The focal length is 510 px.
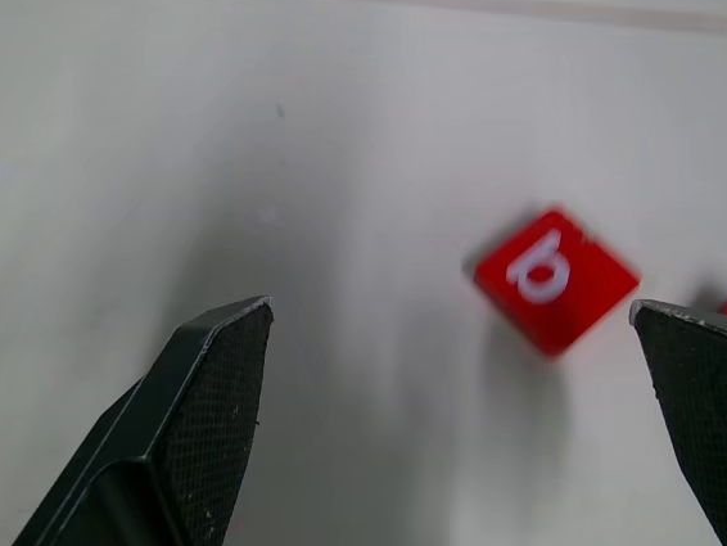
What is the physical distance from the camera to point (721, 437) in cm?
7.6

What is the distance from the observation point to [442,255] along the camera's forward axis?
0.166m

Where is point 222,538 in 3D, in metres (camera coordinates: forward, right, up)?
(0.073, -0.021, -0.039)

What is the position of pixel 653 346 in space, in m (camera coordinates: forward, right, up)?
(0.095, 0.055, -0.014)

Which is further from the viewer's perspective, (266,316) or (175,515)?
(266,316)

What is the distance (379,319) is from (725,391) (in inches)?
3.82

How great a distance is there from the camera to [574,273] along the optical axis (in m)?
0.150

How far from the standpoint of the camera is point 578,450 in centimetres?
13.7

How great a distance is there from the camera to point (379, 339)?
15.5 centimetres

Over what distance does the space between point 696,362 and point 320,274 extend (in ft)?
0.357

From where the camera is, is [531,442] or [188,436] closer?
[188,436]

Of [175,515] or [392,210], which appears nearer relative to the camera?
[175,515]

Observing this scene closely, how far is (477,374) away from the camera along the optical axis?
149mm

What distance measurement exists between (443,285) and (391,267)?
1.8 centimetres

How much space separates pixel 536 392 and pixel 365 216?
7.9 centimetres

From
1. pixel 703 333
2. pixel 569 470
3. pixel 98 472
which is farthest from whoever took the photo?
pixel 569 470

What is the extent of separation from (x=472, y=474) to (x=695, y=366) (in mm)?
74

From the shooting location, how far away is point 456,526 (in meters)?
0.133

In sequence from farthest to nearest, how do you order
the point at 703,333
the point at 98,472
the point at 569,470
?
the point at 569,470
the point at 703,333
the point at 98,472

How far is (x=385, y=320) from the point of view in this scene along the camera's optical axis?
15.7cm

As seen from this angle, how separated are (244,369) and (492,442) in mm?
85

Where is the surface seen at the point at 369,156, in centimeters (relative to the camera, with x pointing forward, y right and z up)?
(18.6, 0.2, 4.3)

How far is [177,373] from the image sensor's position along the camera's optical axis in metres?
0.067
